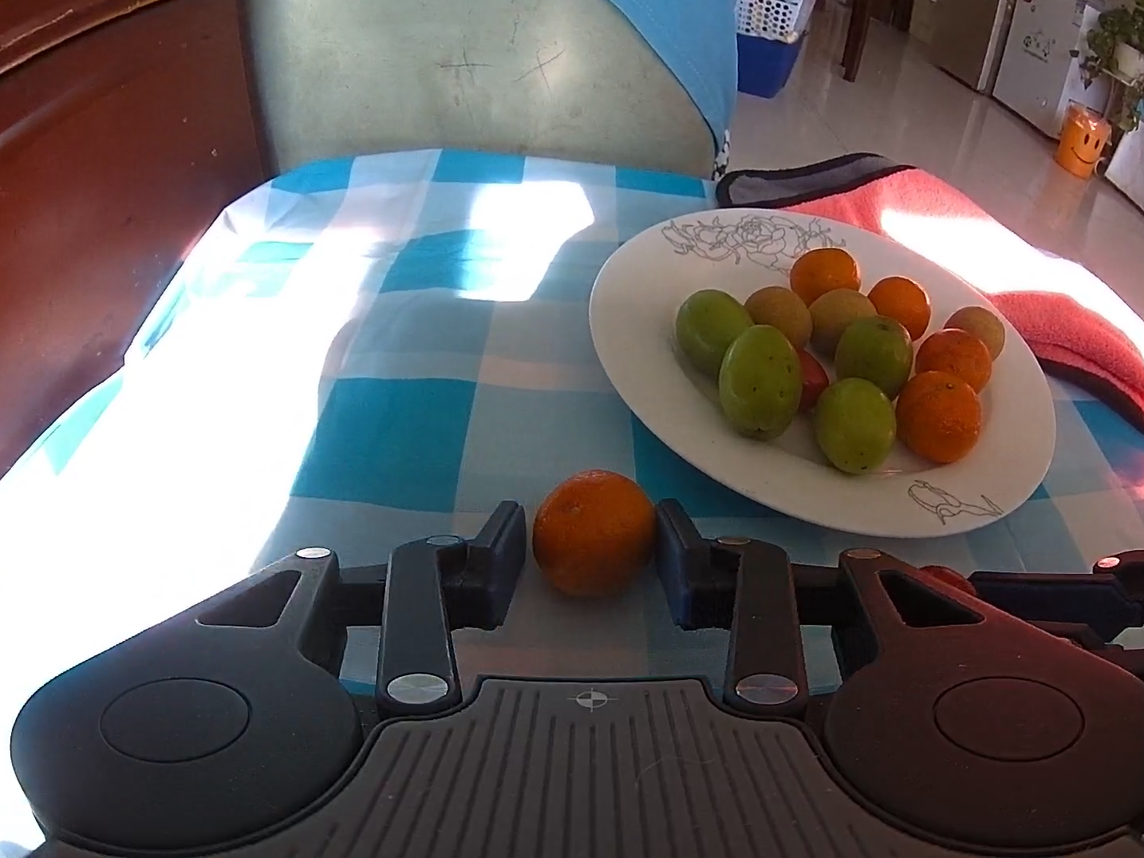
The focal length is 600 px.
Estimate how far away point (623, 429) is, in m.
0.20
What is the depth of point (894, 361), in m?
0.19
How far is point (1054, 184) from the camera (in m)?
1.51
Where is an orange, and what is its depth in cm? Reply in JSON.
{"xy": [593, 531], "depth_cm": 13.4}
